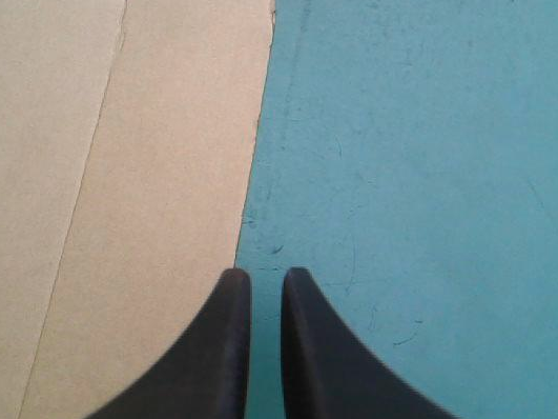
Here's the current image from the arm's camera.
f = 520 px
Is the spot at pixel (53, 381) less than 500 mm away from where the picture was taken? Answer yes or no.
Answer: Yes
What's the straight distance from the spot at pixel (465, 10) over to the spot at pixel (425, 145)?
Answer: 100 mm
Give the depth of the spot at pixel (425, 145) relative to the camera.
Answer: 325 mm
